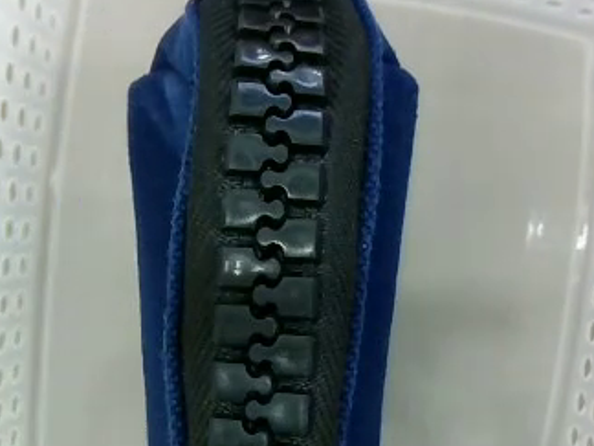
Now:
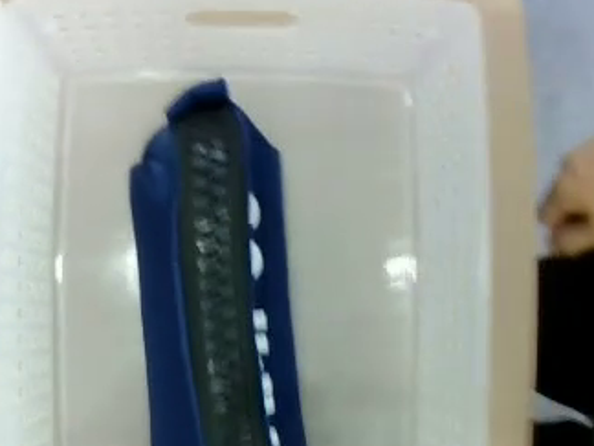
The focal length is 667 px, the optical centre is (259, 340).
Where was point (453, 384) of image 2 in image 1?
out of view
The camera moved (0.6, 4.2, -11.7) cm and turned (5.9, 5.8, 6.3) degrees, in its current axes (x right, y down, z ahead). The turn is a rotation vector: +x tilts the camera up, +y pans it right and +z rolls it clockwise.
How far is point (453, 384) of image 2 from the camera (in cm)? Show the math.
In image 1: out of view, so can't triangulate
Depth: about 29.2 cm
